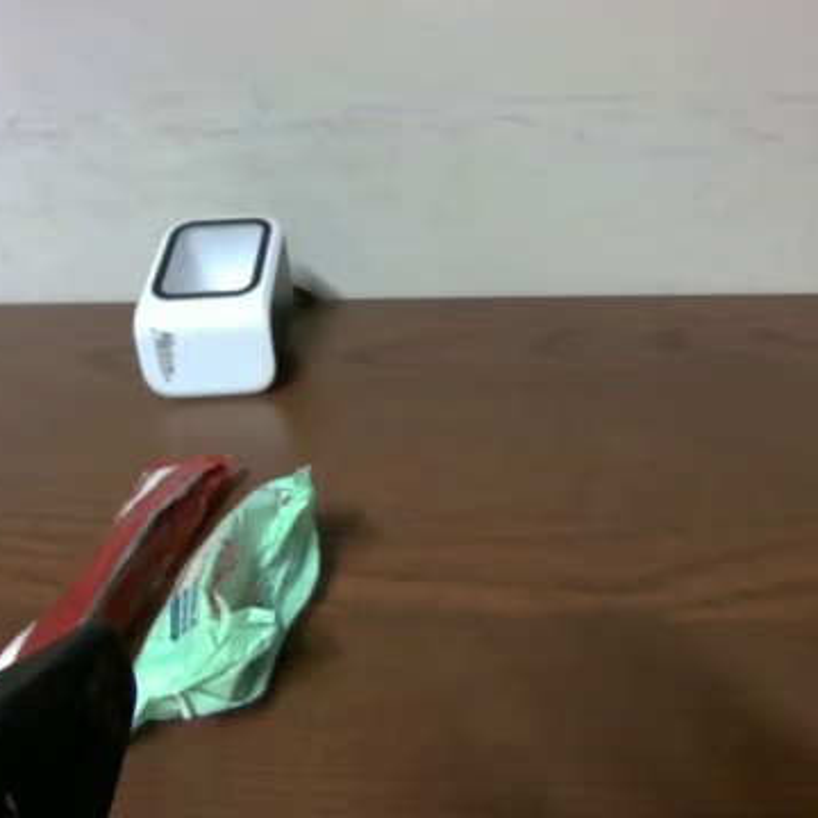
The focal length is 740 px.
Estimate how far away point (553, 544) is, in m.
0.354
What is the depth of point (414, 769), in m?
0.258
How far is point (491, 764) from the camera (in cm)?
25.9
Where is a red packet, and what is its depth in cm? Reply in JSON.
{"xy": [132, 566], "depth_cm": 31.3}
